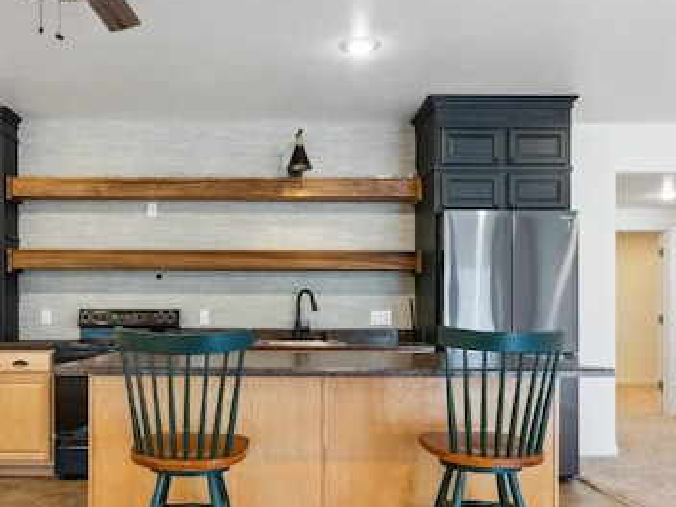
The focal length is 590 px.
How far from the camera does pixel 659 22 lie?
3.25 metres

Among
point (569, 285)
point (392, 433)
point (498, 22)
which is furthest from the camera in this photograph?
point (569, 285)

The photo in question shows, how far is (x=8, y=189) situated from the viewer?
162 inches

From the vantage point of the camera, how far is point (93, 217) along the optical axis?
445cm

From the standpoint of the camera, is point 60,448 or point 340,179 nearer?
point 60,448

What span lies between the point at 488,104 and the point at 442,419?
8.22ft

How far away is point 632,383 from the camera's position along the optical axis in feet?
29.5

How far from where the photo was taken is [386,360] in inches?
98.6

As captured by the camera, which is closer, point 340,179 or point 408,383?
point 408,383

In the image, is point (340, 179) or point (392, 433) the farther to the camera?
point (340, 179)

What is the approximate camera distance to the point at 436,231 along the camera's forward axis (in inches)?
163

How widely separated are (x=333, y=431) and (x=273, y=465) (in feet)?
0.95

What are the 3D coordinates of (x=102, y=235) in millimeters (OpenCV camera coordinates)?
(-1839, -139, 4442)

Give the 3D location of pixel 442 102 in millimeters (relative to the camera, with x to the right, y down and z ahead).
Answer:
(685, -1002, 4185)

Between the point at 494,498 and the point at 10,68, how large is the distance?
3585mm

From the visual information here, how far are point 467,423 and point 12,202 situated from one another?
12.4 ft

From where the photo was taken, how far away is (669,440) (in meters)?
5.24

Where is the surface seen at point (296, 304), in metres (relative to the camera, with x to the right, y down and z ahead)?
(-0.33, 0.40, 4.52)

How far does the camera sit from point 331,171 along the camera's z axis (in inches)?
183

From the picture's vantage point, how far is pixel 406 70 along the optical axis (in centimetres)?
373

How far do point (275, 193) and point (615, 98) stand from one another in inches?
95.4

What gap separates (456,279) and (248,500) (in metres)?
2.17

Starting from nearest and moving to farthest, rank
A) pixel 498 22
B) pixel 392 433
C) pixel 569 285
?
pixel 392 433, pixel 498 22, pixel 569 285
